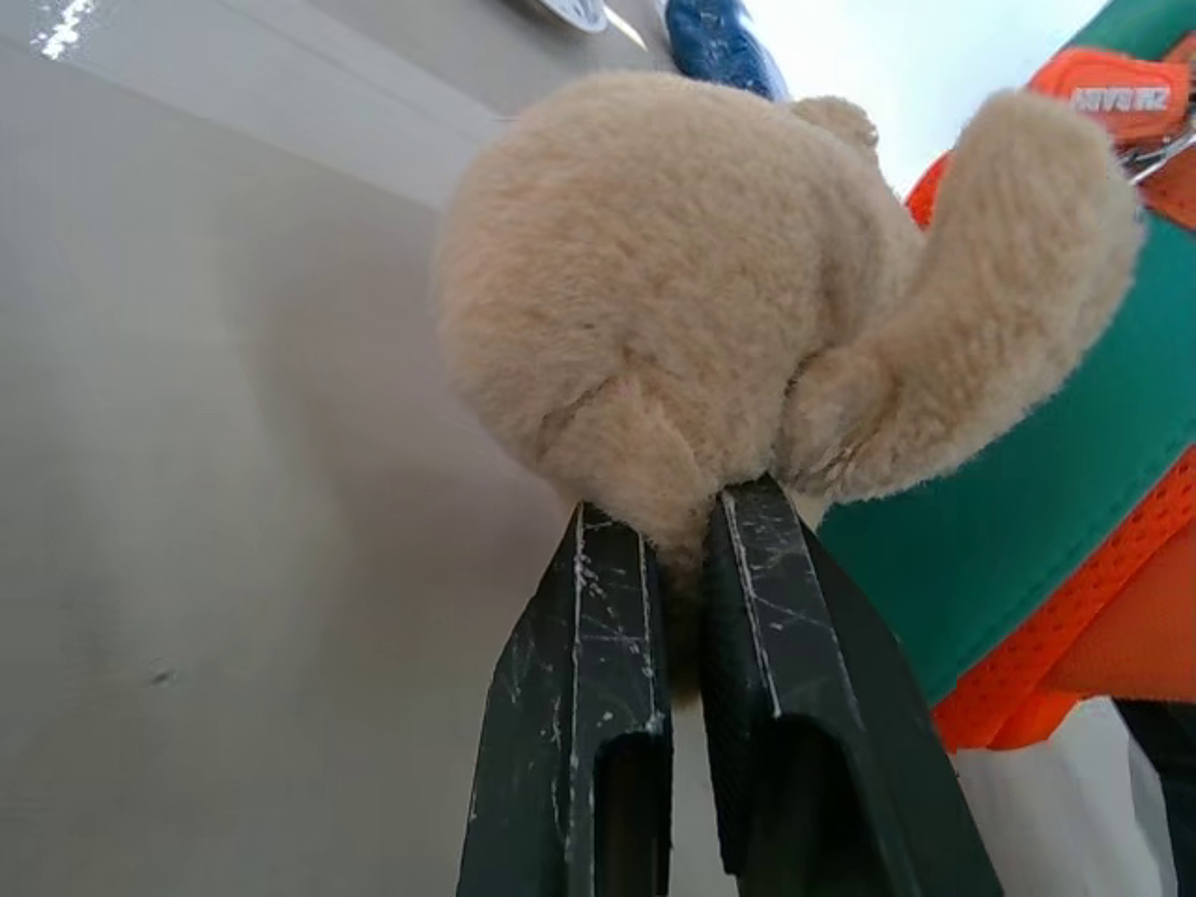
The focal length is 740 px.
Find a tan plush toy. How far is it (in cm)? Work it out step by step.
Location: (748, 318)
Opposite edges: (438, 312), (1091, 342)
Apparent size = sqrt((1091 - 438)^2 + (342 - 312)^2) = 654 px
Real size ≈ 7.1 cm
Distance from the camera = focal length * real size / apparent size = 740 * 7.1 / 654 = 8.0 cm
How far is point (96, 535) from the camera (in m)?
0.09
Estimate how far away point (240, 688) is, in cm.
9.7
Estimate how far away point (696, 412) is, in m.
0.08
